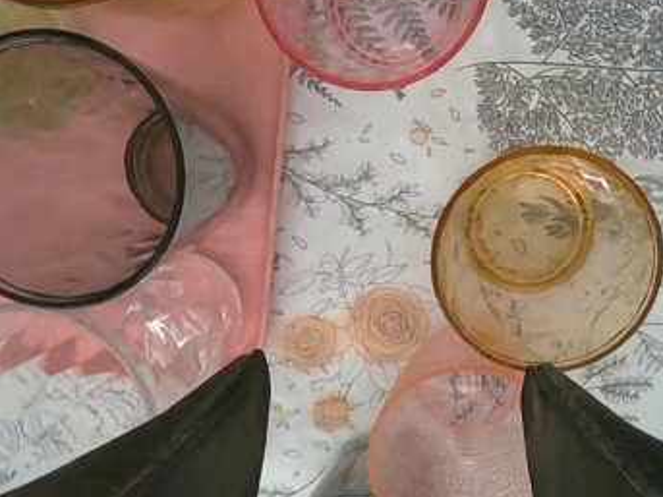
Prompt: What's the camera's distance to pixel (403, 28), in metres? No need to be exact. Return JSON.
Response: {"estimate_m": 0.35}

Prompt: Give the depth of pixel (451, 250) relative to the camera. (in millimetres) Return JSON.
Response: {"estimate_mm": 286}

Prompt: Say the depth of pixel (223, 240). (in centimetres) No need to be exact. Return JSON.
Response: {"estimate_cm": 38}

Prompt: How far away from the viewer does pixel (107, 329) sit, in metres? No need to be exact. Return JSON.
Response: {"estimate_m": 0.25}

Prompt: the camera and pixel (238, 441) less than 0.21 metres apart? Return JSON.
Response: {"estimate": true}

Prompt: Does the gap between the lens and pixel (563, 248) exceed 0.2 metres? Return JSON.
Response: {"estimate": true}

